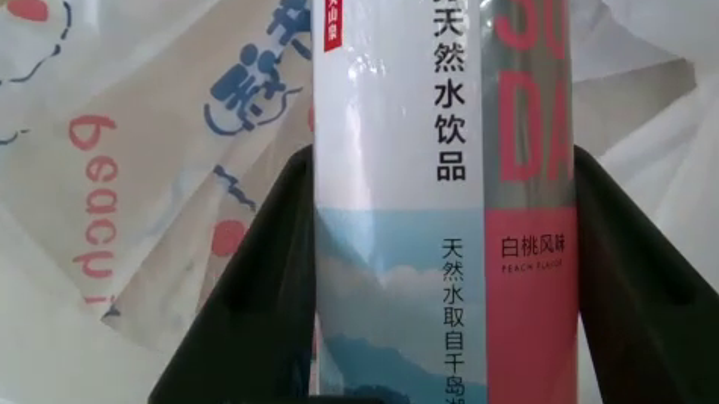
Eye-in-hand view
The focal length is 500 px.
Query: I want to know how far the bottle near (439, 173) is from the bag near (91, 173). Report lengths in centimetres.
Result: About 17.1 cm
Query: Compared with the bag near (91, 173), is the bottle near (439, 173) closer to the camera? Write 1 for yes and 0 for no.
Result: 1
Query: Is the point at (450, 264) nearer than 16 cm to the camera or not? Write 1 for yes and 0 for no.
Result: 1
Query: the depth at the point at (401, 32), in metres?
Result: About 0.081 m
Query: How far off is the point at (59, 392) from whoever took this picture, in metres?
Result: About 0.134 m
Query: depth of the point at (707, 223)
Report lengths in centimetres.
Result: About 16.0 cm
